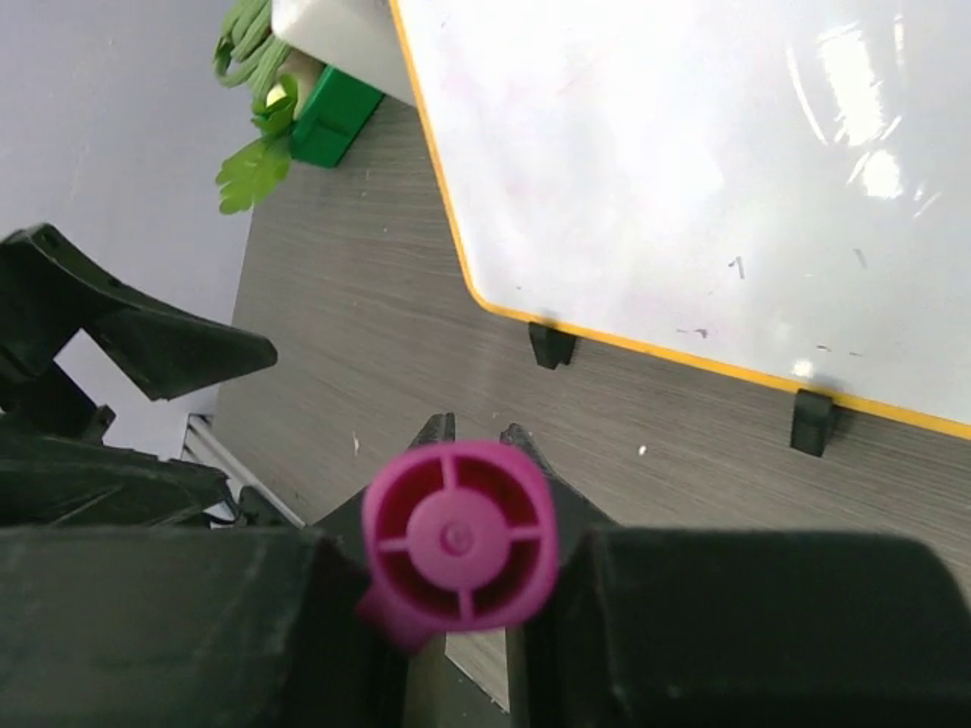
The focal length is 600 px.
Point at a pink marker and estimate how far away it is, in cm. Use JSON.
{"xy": [460, 519], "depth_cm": 5.4}
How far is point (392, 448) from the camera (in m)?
0.479
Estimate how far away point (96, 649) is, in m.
0.034
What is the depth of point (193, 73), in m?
0.674
